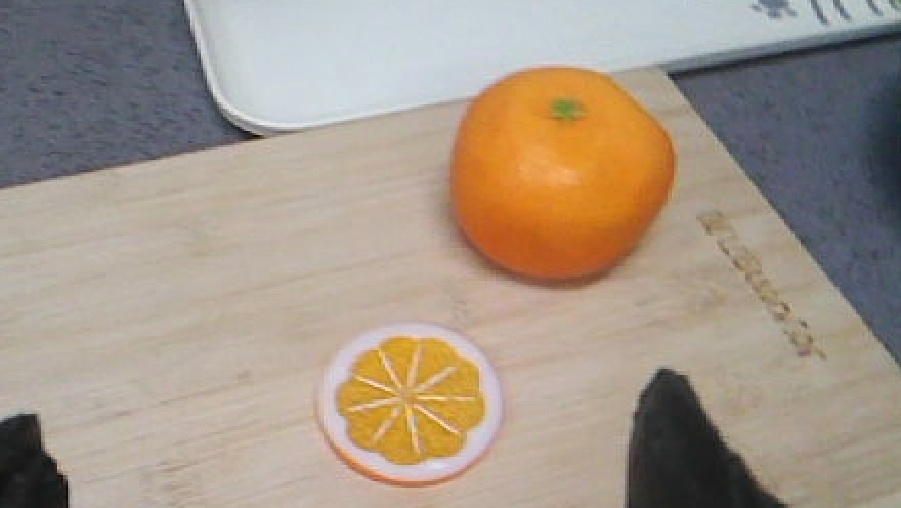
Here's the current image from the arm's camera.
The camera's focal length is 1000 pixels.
(1) What does the orange at (562, 162) measure across?
Solution: About 2.8 in
